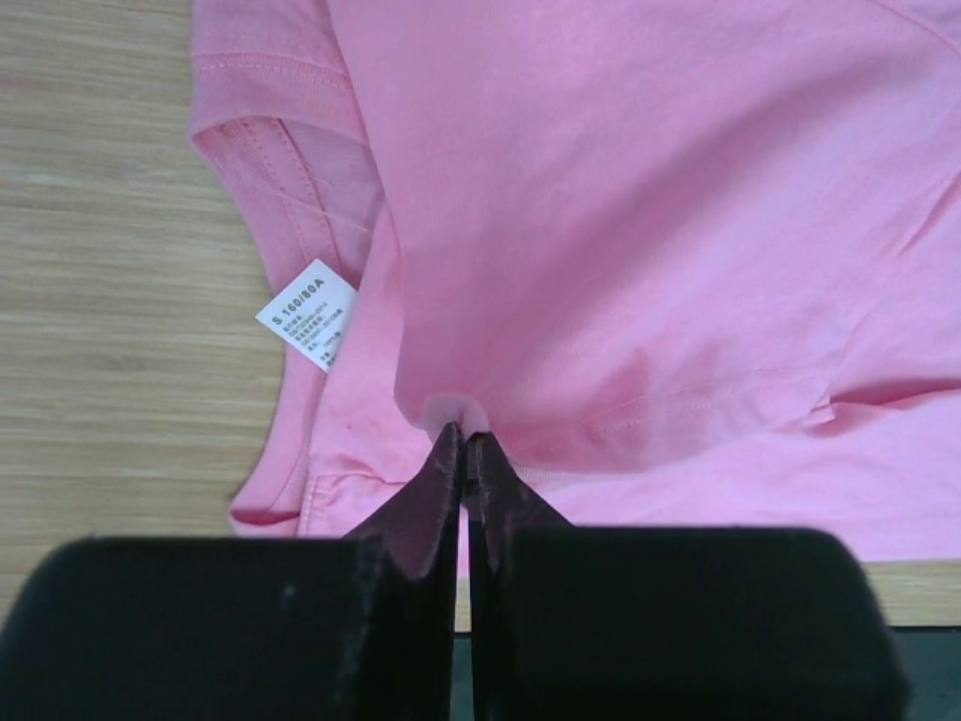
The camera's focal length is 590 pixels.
(1) Tell me how wide the label is. Reply in plain English.
Solution: 24 mm wide.
(2) Could you estimate how far the label is from the camera? Reply in plain English.
Solution: Depth: 203 mm.
